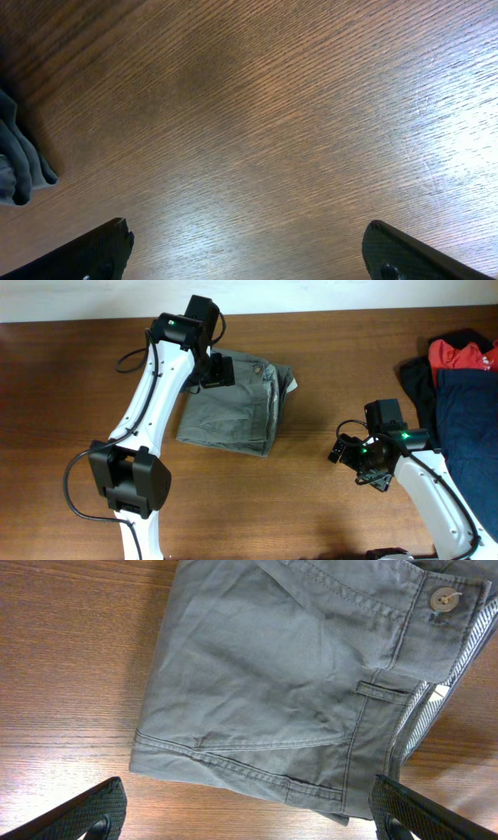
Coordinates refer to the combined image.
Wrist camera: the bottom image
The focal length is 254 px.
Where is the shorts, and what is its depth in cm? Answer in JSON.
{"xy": [281, 676], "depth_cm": 22.3}
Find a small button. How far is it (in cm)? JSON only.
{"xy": [443, 597], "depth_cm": 16.3}
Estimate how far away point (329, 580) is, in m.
0.182
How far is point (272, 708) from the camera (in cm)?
23.1
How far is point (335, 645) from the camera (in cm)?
21.6
